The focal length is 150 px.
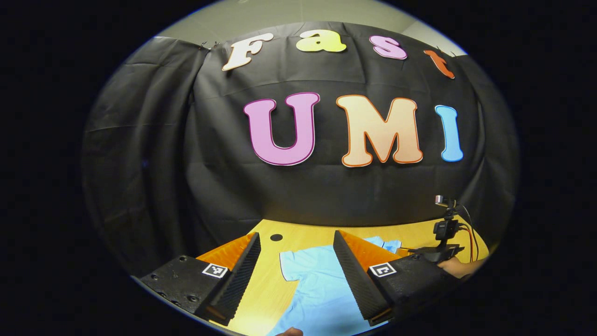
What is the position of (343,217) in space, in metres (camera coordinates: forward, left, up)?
(0.584, -0.189, -0.226)

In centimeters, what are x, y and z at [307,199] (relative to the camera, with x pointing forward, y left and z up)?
(58.9, -3.7, -13.3)

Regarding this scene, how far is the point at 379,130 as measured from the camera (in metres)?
0.450

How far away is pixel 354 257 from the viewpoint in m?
0.087

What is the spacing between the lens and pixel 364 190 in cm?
52.3

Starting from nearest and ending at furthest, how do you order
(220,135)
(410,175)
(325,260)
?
(325,260) → (410,175) → (220,135)

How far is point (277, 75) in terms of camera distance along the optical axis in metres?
0.478

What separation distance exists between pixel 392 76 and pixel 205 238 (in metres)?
1.328

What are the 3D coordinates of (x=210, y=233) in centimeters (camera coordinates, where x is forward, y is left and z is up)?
(69.7, 51.9, -42.1)

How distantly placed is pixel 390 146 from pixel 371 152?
7.8 cm

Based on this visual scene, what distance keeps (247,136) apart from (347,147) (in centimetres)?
38.1

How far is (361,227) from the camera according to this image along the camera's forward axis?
0.579 metres

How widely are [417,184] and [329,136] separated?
410 mm

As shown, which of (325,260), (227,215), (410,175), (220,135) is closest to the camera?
(325,260)

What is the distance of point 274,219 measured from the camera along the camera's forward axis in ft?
2.223

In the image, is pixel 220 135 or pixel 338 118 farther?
pixel 220 135

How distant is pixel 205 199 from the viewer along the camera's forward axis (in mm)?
650

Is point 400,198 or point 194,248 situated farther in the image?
point 194,248

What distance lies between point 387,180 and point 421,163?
0.171 metres

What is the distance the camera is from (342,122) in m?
0.474

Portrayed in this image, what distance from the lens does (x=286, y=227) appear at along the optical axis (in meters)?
0.638

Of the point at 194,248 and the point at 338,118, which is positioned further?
the point at 194,248

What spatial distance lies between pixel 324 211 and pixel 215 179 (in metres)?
0.527
